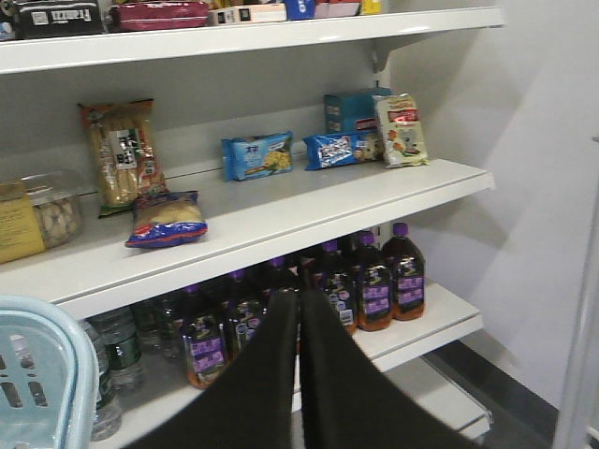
Prompt: wrist cam says up or down from the gripper axis for the light blue basket at (x=49, y=364)?
Response: The answer is down.

Prompt: For alignment with the light blue basket at (x=49, y=364), is a rightward move of the end effector required?
Response: no

Prompt: Going 0.063 m along the direction the fingers point: short of the light blue basket at (x=49, y=364) still?
Response: yes

